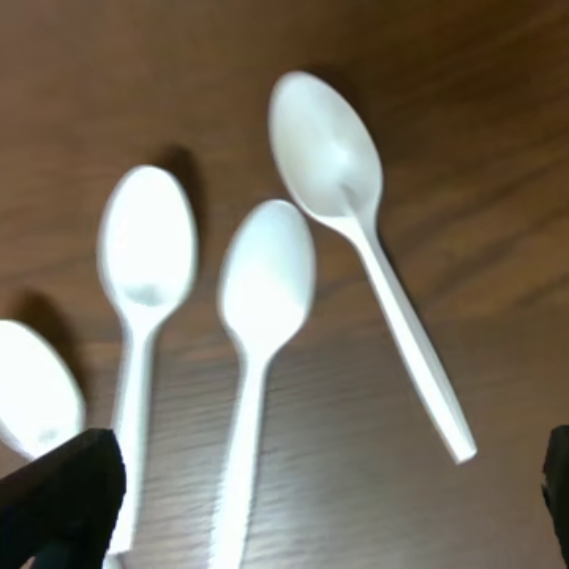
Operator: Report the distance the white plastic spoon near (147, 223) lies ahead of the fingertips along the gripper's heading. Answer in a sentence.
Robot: In the gripper's forward direction, the gap from the tips to the white plastic spoon near (147, 223) measures 12.8 cm.
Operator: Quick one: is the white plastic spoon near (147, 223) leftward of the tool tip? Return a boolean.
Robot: true
